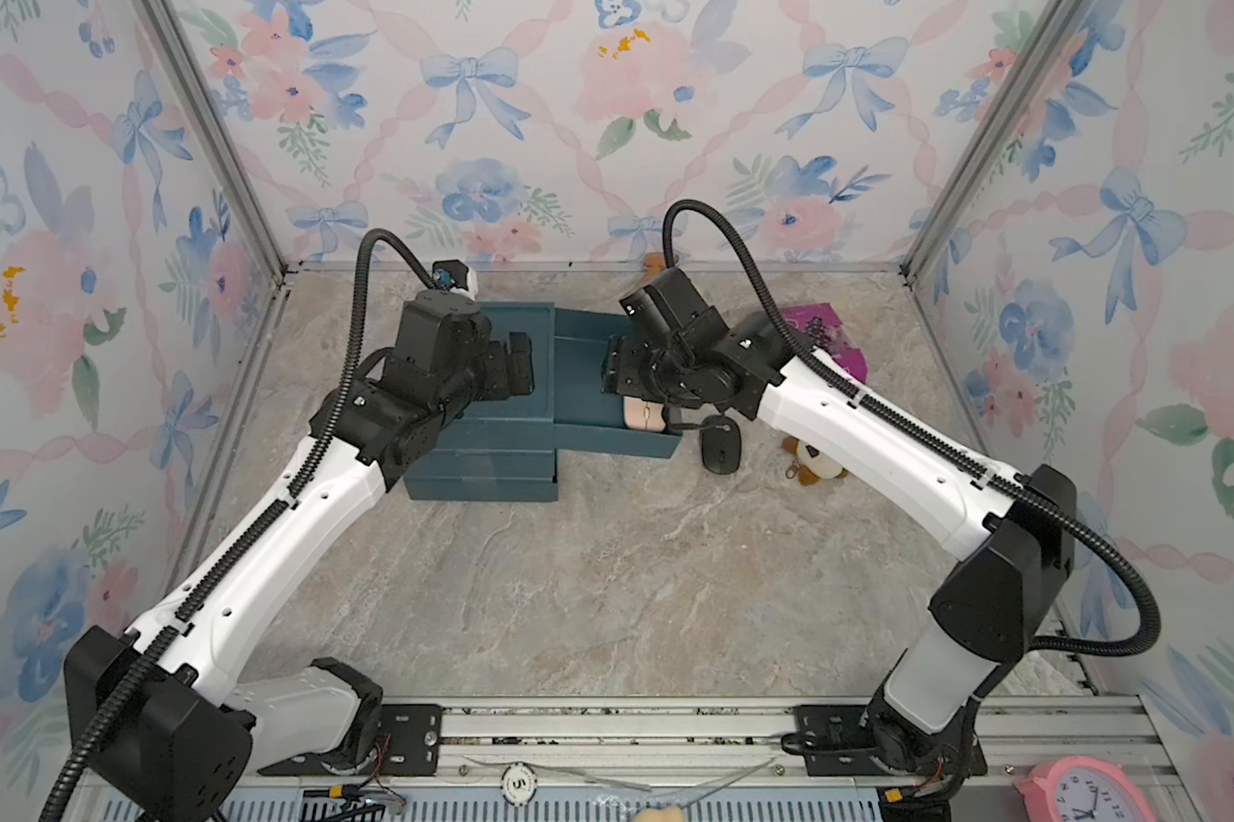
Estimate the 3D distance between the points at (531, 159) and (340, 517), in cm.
75.9
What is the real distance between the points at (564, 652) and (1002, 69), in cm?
102.4
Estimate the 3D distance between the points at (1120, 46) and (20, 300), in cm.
127.2
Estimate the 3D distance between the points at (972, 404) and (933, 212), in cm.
33.6
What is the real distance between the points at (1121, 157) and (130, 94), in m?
1.253
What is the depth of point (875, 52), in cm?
96.1
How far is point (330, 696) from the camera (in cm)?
62.1
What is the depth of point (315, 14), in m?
0.917
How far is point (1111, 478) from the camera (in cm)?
82.7
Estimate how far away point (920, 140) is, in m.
1.070
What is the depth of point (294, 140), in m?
1.071
